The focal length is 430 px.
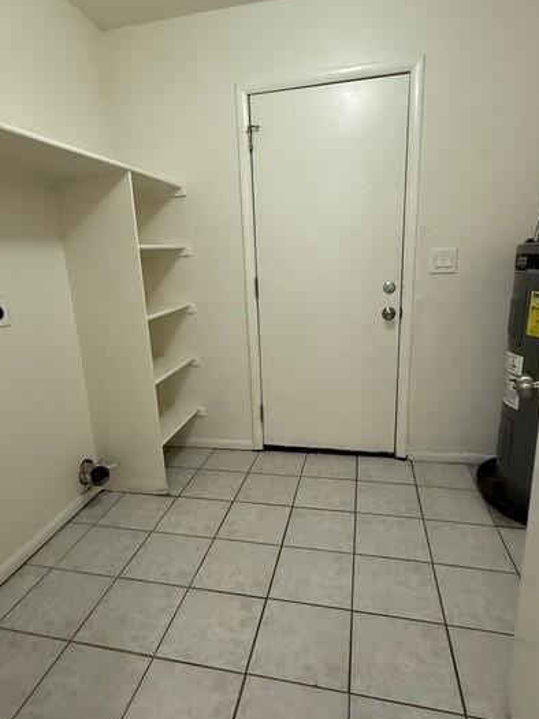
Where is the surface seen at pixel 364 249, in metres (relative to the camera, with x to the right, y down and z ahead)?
(0.50, -0.58, 2.34)

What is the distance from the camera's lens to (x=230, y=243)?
2464 mm

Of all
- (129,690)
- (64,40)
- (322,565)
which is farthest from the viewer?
(64,40)

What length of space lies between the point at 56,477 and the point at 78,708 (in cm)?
104

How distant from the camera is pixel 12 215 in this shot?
1.76 meters

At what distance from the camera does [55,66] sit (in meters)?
2.00

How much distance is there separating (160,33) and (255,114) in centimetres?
66

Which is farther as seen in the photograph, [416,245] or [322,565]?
[416,245]

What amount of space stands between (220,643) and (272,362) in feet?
5.04

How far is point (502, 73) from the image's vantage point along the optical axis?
2.08m

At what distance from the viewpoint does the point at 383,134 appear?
2211mm

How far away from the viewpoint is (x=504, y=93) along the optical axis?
2.10m

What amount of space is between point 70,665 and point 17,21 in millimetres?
2441

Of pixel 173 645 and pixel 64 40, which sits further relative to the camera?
pixel 64 40

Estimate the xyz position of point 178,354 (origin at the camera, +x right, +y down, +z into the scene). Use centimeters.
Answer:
(-58, -3, 269)

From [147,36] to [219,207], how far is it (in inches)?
37.4

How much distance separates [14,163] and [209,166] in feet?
3.39

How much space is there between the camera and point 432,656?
132 cm

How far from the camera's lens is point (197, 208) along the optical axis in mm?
2455

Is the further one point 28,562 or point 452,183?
point 452,183

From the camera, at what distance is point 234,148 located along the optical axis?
235 centimetres

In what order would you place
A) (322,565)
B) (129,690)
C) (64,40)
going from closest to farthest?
1. (129,690)
2. (322,565)
3. (64,40)

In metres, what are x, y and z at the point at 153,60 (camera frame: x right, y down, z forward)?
(-0.63, -1.60, 2.33)
